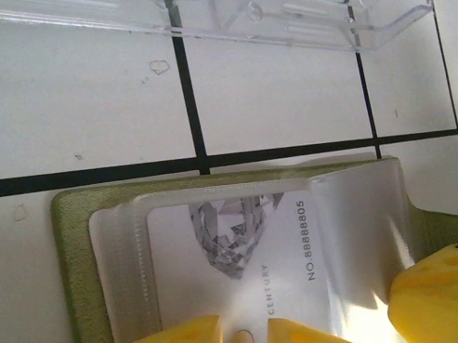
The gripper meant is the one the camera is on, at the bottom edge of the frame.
**Question:** Estimate the vertical offset, in the gripper's frame, from the end-effector axis to the credit card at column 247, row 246. Reply in plain English.
**Answer:** Around 1.5 centimetres up, I think.

**Question:** For alignment with the card holder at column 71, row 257, how should the TCP move across and up or down in its own frame? Reply in plain English.
**Answer:** 4.1 centimetres to the left and 2.2 centimetres up, roughly.

**Question:** How much approach distance remains between the fingertips and the credit card? Reply in plain English.
**Answer:** Looks like 1.9 centimetres.

